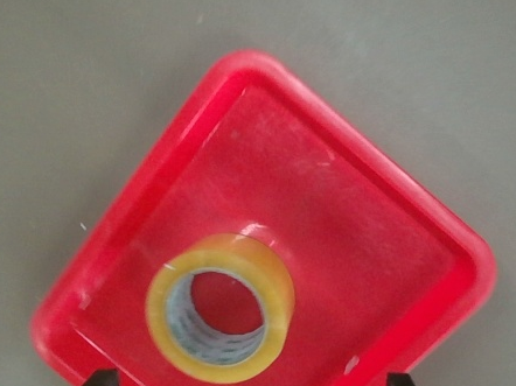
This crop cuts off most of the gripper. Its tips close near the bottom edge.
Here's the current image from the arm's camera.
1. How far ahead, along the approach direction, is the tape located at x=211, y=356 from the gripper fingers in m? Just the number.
0.194
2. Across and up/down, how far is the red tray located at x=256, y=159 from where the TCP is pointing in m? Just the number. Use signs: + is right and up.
-0.011, 0.084
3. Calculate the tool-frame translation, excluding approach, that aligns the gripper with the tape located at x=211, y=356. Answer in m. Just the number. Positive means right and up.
-0.048, -0.074
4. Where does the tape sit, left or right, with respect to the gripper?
left
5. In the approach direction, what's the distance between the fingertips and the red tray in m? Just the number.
0.211
